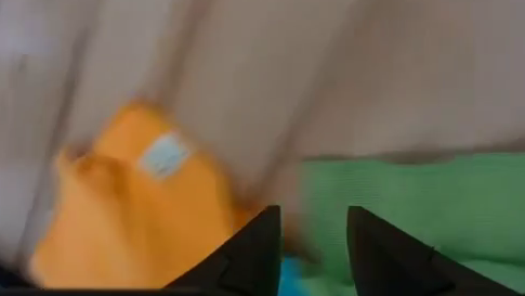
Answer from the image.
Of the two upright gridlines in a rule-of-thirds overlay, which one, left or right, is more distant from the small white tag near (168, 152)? Right.
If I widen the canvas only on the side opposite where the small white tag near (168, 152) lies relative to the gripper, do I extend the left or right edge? Right.
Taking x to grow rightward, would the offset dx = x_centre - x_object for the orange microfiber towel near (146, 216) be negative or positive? Positive.
